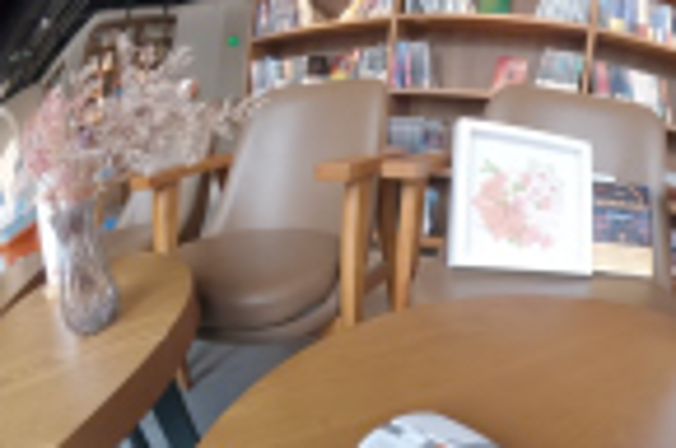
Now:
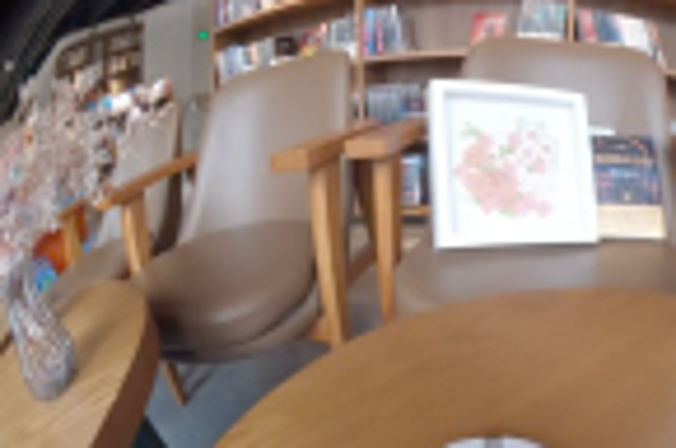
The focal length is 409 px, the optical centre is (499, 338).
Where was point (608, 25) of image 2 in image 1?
[621, 80]
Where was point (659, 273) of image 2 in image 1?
[643, 301]
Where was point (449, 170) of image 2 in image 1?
[468, 198]
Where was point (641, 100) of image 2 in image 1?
[641, 151]
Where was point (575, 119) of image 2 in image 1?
[581, 165]
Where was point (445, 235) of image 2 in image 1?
[458, 254]
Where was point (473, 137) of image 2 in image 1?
[490, 172]
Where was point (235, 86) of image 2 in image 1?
[275, 97]
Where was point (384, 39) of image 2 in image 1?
[412, 73]
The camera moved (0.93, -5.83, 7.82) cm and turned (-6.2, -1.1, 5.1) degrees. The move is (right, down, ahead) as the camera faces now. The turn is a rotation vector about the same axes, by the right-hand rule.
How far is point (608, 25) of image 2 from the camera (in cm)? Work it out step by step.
Same point in image 1: (621, 80)
Lens distortion: too large to triangulate
Estimated depth ≈ 121.5 cm
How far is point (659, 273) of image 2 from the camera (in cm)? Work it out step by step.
Same point in image 1: (643, 301)
Lens distortion: too large to triangulate
Estimated depth ≈ 61.6 cm
